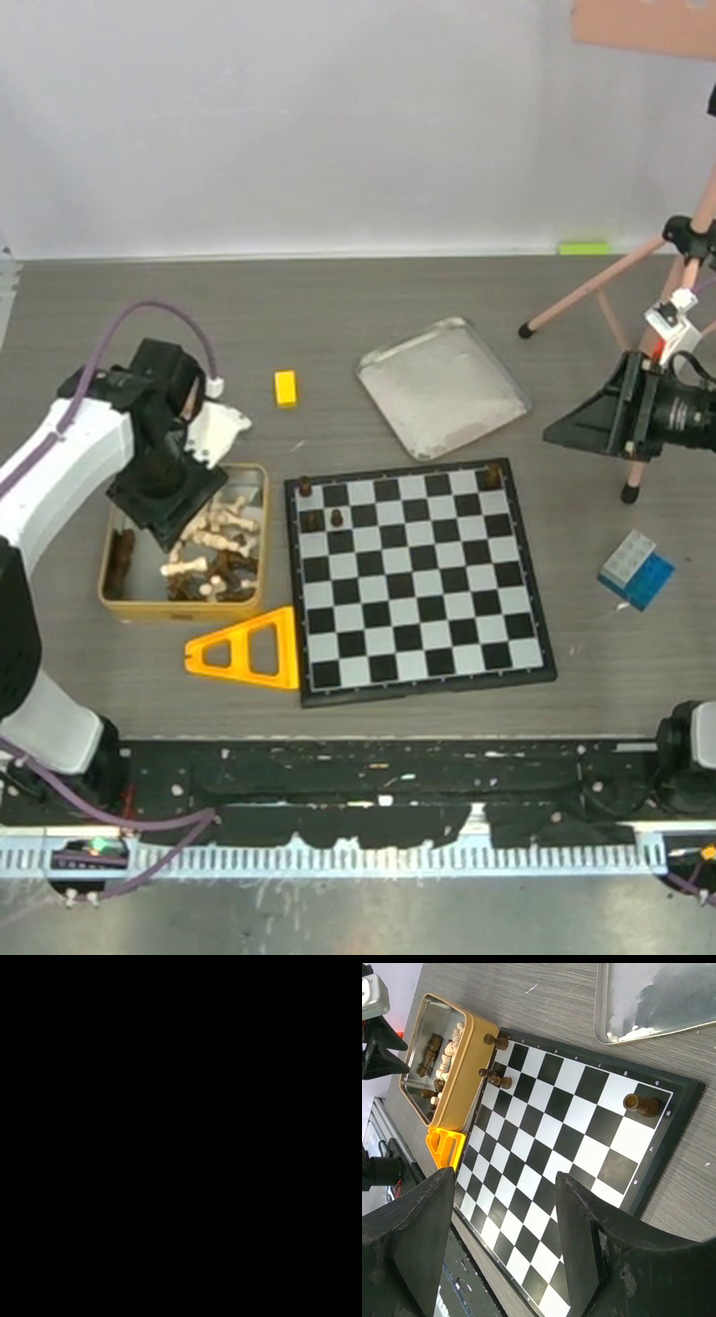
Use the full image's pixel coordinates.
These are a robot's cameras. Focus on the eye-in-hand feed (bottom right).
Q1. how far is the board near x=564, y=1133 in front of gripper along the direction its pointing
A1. About 5.5 inches.

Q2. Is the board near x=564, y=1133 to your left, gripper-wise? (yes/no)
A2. No.

